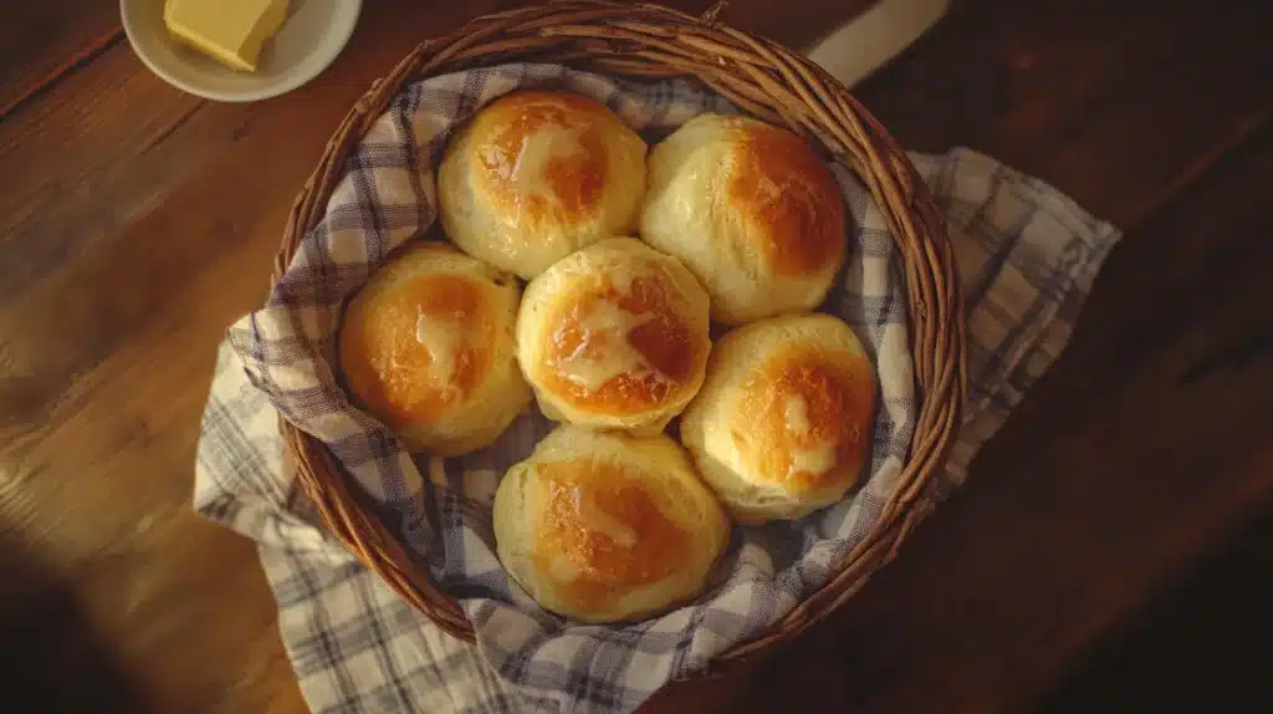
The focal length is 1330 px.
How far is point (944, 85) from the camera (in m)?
0.61
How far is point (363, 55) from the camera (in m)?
0.59
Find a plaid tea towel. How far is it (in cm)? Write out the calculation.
Position in the image: (456, 542)
Endpoints: (202, 510), (1112, 243)
Span in pixels = √((1112 − 202)² + (510 − 243)²) = 948 px
Actual span ≈ 38.0 cm
Distance = focal length × actual span / span in pixels = 1330 × 38.0 / 948 = 53.3 cm
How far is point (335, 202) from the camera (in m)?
0.51
